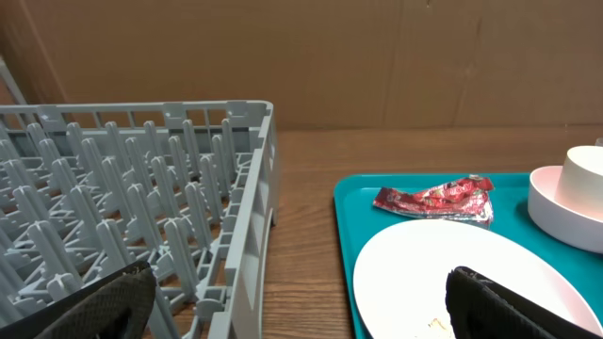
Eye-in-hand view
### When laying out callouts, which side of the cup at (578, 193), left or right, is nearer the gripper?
left

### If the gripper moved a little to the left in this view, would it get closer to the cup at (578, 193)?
no

